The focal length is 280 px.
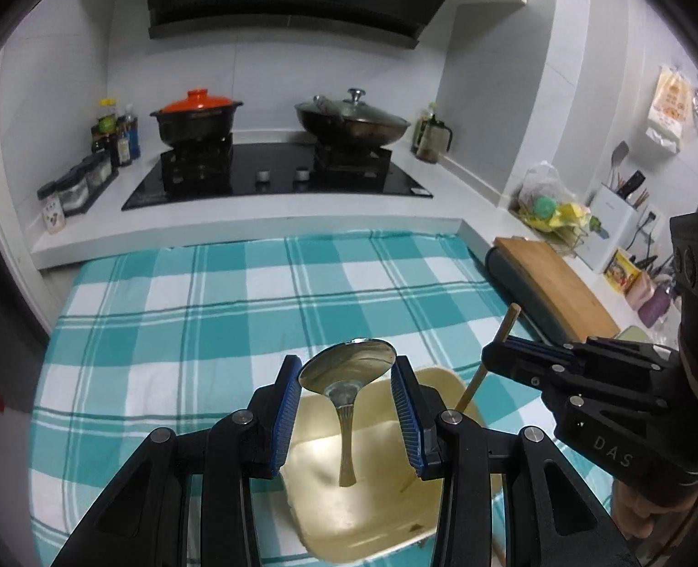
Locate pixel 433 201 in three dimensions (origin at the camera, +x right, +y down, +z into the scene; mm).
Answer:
(215, -209, 675)

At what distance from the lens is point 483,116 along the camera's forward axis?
743 mm

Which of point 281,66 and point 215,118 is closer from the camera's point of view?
point 215,118

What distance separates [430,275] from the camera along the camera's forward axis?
0.53m

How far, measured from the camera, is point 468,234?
0.62 m

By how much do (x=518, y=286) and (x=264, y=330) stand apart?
0.46m

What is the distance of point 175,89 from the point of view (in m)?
0.64

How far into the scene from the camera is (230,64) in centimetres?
65.9

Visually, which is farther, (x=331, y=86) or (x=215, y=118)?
(x=331, y=86)

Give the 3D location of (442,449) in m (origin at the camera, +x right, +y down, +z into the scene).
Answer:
(0.025, 0.044, 0.063)

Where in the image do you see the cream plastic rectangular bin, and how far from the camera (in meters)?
[443, 381], 0.225 meters

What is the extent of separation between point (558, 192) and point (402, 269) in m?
0.56

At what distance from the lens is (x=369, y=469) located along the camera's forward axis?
252 mm

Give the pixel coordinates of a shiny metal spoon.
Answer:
[348,370]

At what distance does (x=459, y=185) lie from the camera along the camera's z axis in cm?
84.1

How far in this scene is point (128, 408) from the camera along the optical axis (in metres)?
0.24

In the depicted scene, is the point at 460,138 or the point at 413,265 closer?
the point at 413,265

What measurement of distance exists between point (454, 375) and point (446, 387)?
0.042 feet

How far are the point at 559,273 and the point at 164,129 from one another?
38.55 inches
